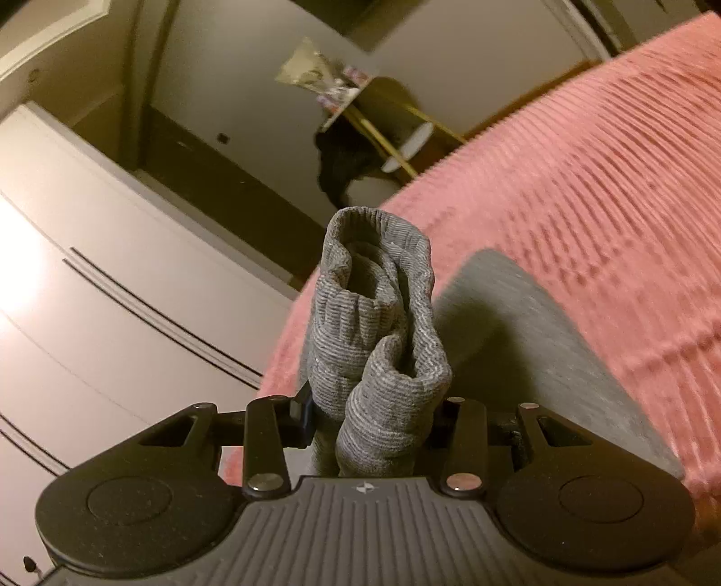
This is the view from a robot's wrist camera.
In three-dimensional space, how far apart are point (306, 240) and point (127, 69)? Roughly 2.42 m in a straight line.
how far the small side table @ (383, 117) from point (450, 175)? About 1.54 m.
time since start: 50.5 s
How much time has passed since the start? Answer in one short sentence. 50.5 s have passed since the start.
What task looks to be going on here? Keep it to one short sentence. The gripper seems to be picking up or handling a piece of grey fabric.
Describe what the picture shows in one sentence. A black gripper holds up a bunched grey ribbed cloth over a pinkish-red textured bed or couch cover, with white cabinets on the left and a small table in the tilted background.
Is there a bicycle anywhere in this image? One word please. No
